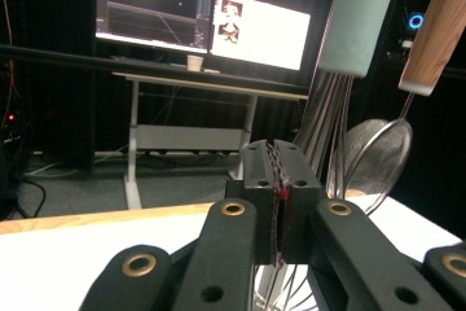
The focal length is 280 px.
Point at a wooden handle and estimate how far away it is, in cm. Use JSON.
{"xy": [448, 14], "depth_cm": 12.9}
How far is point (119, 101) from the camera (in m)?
1.872
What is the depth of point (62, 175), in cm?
172.3
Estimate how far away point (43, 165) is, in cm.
178.4
